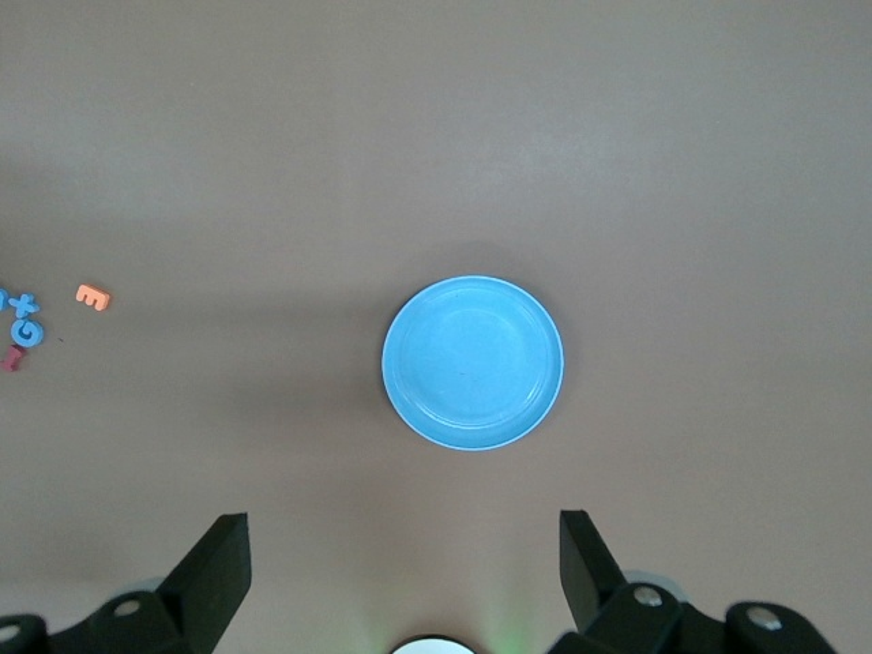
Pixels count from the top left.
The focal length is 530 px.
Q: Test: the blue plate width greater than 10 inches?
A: no
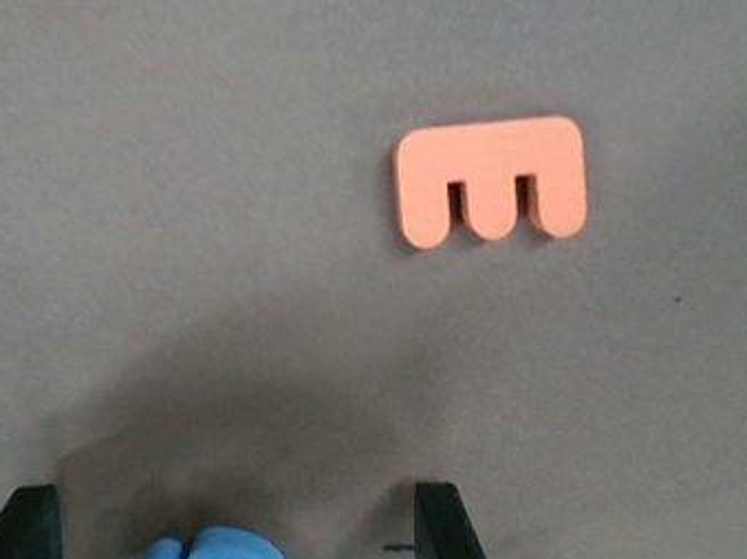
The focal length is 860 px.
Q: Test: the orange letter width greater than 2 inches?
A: no
